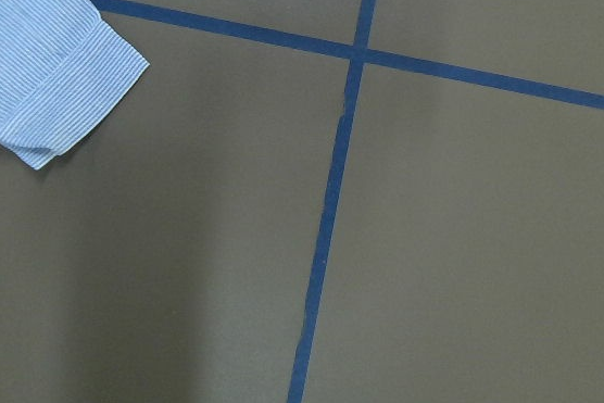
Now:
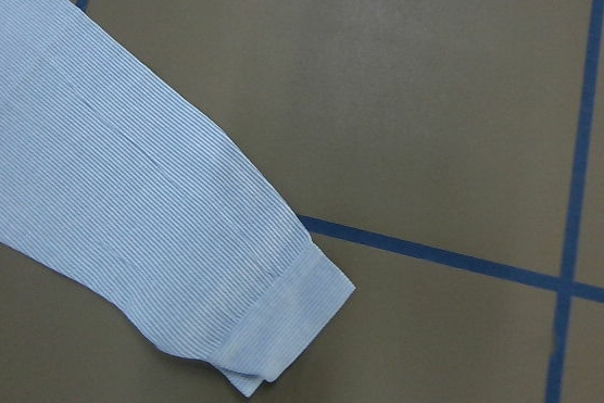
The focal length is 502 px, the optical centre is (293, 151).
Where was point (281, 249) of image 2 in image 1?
[69, 27]
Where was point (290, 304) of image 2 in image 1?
[80, 82]
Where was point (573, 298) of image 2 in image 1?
[365, 64]
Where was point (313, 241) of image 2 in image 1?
[104, 19]
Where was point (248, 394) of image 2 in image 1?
[37, 167]
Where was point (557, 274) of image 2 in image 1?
[351, 43]
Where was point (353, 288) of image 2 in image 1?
[147, 64]
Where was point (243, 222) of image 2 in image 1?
[25, 0]
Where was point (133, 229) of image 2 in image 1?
out of view
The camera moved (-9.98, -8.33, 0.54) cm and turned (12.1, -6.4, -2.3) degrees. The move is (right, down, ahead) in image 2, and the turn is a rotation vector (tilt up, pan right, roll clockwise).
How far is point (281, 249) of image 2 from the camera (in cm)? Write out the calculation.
Same point in image 1: (69, 27)
Lens distortion: small
Without the rotation = (69, 27) rotated by (-12.1, 6.4, 2.3) degrees = (142, 131)
Shift in x = 142 - 281 = -139 px
Pixels from centre = 142 - 293 = -151 px
Depth = (focal length · move right - pixels from centre · move ahead) / shift = (502 · (-9.98) - (-151) · 0.54) / (-139) = (-5009.96 - (-81.54)) / (-139) = -4928.42 / (-139) = 35.5 cm
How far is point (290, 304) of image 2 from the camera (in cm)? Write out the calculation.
Same point in image 1: (80, 82)
Lens distortion: small
Without the rotation = (80, 82) rotated by (-12.1, 6.4, 2.3) degrees = (146, 182)
Shift in x = 146 - 290 = -144 px
Pixels from centre = 146 - 293 = -147 px
Depth = (focal length · move right - pixels from centre · move ahead) / shift = (502 · (-9.98) - (-147) · 0.54) / (-144) = (-5009.96 - (-79.38)) / (-144) = -4930.58 / (-144) = 34.2 cm
